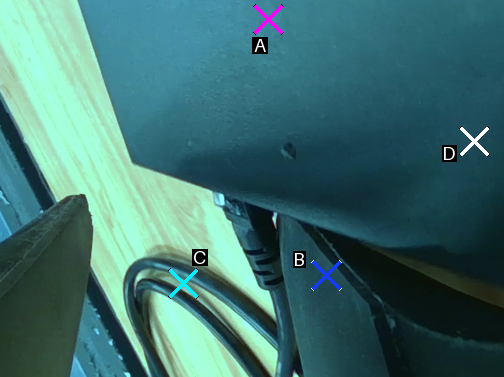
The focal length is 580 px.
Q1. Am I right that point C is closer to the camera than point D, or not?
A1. No

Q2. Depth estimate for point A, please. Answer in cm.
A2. 9.0 cm

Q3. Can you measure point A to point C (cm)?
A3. 16.0 cm

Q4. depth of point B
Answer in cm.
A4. 10.7 cm

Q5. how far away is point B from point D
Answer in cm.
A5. 4.1 cm

